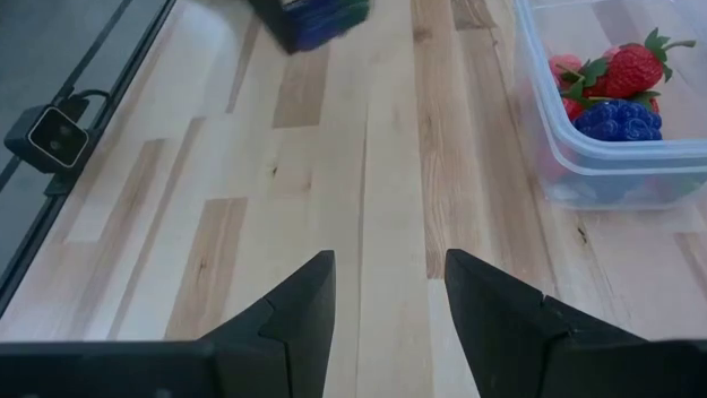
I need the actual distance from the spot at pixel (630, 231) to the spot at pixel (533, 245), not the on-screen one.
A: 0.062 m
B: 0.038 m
A: 0.062 m
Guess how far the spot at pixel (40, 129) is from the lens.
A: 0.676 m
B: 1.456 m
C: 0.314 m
C: 0.314 m
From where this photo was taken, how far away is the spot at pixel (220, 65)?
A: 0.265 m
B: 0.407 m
B: 0.407 m
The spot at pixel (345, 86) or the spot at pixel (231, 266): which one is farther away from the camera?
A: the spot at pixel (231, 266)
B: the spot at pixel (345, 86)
B: the spot at pixel (345, 86)
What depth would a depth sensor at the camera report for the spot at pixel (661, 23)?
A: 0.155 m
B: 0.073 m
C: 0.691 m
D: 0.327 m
D: 0.327 m
